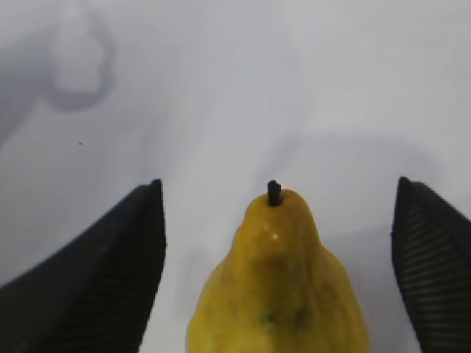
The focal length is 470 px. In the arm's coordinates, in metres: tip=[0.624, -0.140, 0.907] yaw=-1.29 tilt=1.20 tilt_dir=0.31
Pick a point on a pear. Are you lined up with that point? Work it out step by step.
Pear: at (279, 297)
Spot straight below the gripper: (284, 275)
Gap right in the image ≈ -0.002 m
Gap up in the image ≈ -0.004 m
Image right, in the arm's axes = (cos(yaw), sin(yaw)) = (cos(-1.29), sin(-1.29)) = (0.277, -0.961)
Image up, in the arm's axes = (-sin(yaw), cos(yaw)) = (0.961, 0.277)
Move = gap right × image right + gap up × image up = -0.002 × (0.277, -0.961) + (-0.004) × (0.961, 0.277) = (-0.004, 0.001) m
Target = tip + move = (0.624, -0.140) + (-0.004, 0.001) = (0.620, -0.139) m
Length of the move = √((-0.004)² + 0.001²) = 0.004 m
Lined up (within 0.02 m)? 0.004 < 0.02, so yes
